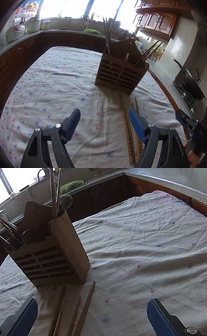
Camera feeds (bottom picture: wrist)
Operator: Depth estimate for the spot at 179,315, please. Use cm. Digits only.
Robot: 17.1
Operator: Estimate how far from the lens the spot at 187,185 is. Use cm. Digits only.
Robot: 40.2
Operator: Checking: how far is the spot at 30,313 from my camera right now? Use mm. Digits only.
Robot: 94
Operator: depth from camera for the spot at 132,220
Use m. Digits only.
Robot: 0.446
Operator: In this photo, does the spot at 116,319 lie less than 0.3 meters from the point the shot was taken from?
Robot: yes
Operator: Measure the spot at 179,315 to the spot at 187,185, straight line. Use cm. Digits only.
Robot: 41.5
